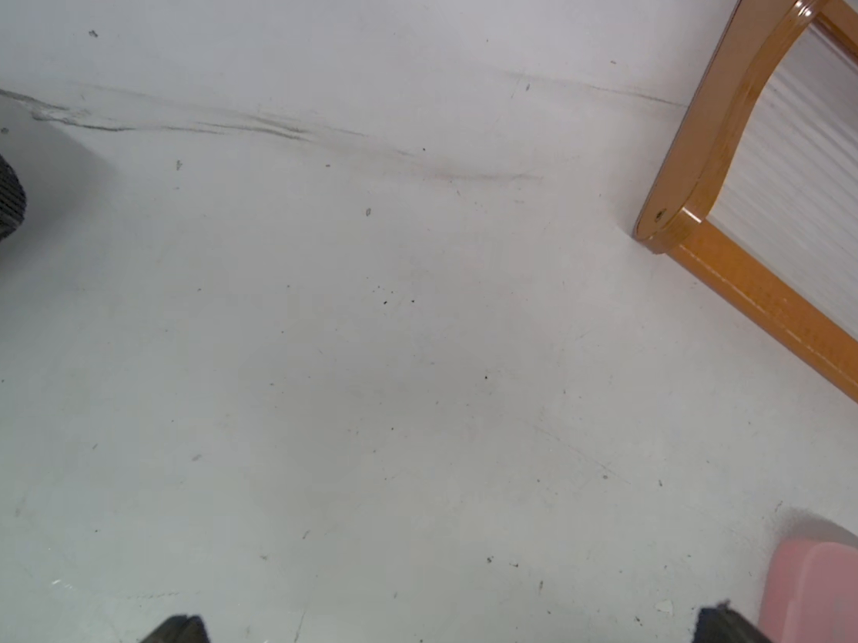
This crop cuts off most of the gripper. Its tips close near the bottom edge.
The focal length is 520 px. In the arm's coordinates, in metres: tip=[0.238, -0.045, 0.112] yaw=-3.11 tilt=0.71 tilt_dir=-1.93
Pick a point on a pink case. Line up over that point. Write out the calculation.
Pink case: at (839, 608)
Spot straight below the gripper: (349, 535)
Error right in the picture ≈ 0.232 m
Error up in the picture ≈ -0.042 m
Picture right, in the arm's axes = (cos(yaw), sin(yaw)) = (cos(-3.11), sin(-3.11)) = (-1.000, -0.032)
Picture up, in the arm's axes = (-sin(yaw), cos(yaw)) = (0.032, -1.000)
Move = error right * picture right + error up * picture up = 0.232 * (-1.000, -0.032) + (-0.042) * (0.032, -1.000) = (-0.233, 0.035) m
Goal = tip + move = (0.238, -0.045) + (-0.233, 0.035) = (0.005, -0.010) m
Distance to move = sqrt((-0.233)^2 + 0.035^2) = 0.236 m
Lined up before the move (within 0.02 m)? 0.236 >= 0.02, so no
